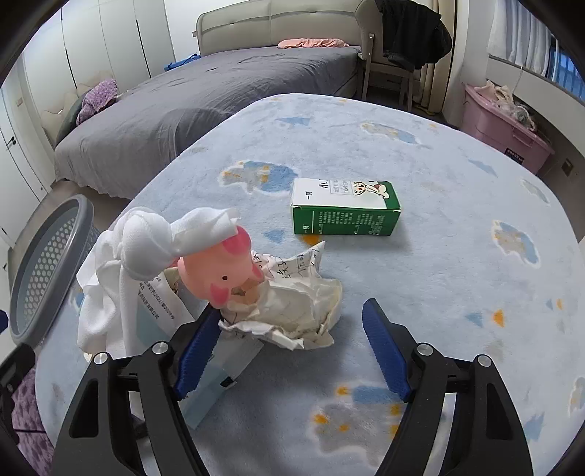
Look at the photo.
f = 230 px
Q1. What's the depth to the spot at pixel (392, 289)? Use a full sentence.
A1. The spot at pixel (392, 289) is at a depth of 5.6 inches.

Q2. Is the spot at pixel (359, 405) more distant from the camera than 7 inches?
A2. No.

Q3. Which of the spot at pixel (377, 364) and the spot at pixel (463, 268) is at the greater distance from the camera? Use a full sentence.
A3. Comparing the spot at pixel (377, 364) with the spot at pixel (463, 268), the object at greater depth is the spot at pixel (463, 268).

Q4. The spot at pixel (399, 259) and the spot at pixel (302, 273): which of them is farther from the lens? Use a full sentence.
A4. Of the two, the spot at pixel (399, 259) and the spot at pixel (302, 273), the farther is the spot at pixel (399, 259).

